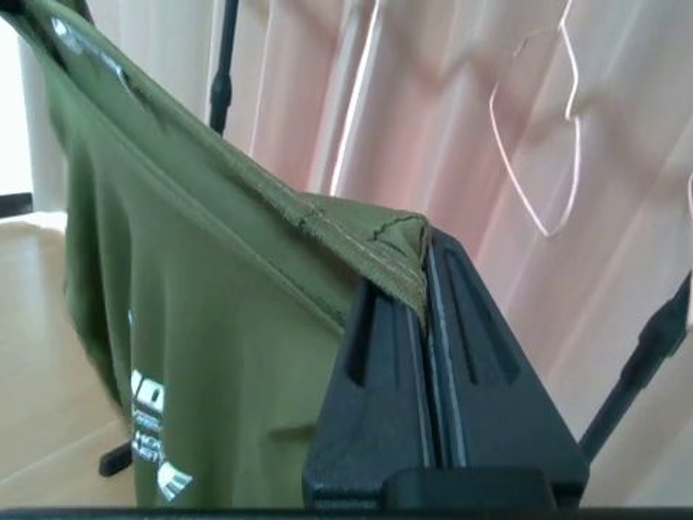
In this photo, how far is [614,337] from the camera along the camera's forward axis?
2.053 ft

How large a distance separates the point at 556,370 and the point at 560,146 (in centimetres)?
33.5

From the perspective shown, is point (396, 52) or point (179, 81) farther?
point (179, 81)

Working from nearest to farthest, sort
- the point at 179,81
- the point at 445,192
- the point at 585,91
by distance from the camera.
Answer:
the point at 585,91 < the point at 445,192 < the point at 179,81

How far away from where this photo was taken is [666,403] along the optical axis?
0.621 meters

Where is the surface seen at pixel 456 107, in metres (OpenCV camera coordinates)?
(0.150, -0.206, 0.625)

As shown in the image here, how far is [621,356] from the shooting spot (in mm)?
630

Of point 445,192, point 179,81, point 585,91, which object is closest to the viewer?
point 585,91

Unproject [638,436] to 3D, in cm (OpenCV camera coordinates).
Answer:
(43.4, 26.3, 65.9)

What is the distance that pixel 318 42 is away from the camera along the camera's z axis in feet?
2.312

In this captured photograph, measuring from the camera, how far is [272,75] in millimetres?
770

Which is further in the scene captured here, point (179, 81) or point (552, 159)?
point (179, 81)

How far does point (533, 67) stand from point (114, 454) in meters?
1.039

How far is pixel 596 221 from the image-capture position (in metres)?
0.586

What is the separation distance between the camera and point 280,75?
0.762 meters

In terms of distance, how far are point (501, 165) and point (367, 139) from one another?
210 millimetres

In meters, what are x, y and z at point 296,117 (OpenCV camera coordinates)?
(-0.080, -0.233, 0.777)

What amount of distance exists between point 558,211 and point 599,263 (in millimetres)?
89

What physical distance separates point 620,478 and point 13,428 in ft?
3.804

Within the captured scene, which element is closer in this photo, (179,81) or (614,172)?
(614,172)

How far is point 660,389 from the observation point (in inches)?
24.41

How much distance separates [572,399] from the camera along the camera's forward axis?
27.26 inches

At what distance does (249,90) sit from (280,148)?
0.109 m
